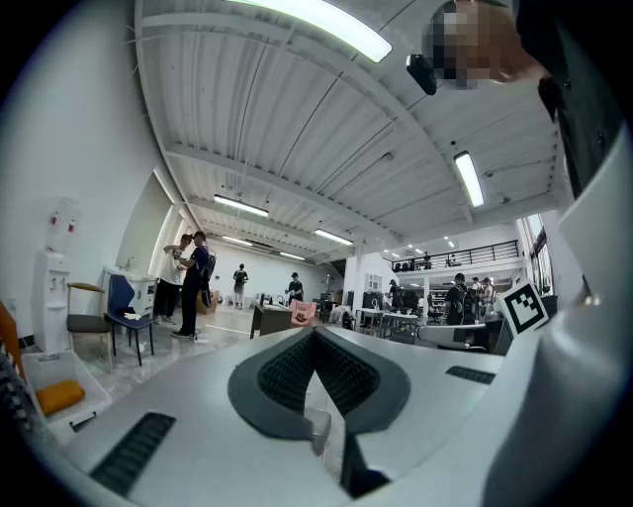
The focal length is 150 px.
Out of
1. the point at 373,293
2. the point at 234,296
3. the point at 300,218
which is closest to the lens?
the point at 300,218

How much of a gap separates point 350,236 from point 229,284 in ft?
15.481

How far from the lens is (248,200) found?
3.194m

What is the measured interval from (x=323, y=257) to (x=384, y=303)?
2619mm

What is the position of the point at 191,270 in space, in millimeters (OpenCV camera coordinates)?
(-1823, 254, 1888)

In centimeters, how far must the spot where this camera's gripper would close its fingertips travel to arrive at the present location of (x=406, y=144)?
223.1

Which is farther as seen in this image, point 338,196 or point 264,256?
point 264,256

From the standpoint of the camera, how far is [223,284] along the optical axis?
202.70 inches

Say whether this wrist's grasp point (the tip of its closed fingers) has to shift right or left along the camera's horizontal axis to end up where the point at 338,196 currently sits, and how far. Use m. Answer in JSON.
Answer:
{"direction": "right", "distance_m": 0.500}

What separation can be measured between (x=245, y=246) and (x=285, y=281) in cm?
212.5

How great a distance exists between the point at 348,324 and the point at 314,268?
11.396 ft

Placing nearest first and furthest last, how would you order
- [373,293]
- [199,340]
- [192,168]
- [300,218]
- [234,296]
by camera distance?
[199,340], [192,168], [300,218], [373,293], [234,296]

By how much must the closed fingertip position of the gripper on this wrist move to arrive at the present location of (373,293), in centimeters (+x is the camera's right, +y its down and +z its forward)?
(194.8, 121.0, 435.5)

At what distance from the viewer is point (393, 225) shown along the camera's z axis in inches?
132.74

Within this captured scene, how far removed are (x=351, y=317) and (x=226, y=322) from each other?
9.808 ft

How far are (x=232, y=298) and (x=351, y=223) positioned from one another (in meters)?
5.046

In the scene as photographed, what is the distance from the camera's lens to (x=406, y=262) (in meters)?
5.566

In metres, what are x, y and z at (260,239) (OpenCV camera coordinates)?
(-1.904, -0.553, 5.344)

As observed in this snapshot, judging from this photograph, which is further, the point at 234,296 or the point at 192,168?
the point at 234,296

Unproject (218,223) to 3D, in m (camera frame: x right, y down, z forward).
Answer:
(-3.317, -1.089, 4.713)

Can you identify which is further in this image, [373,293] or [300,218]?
[373,293]

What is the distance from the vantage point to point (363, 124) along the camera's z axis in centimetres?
131.0

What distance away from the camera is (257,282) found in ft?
18.032

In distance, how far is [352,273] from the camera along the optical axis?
5.340 metres

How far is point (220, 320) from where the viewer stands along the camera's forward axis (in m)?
3.198

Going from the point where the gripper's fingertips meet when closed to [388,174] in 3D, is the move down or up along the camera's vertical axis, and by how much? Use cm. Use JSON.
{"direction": "up", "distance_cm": 125.7}

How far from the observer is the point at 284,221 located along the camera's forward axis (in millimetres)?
4091
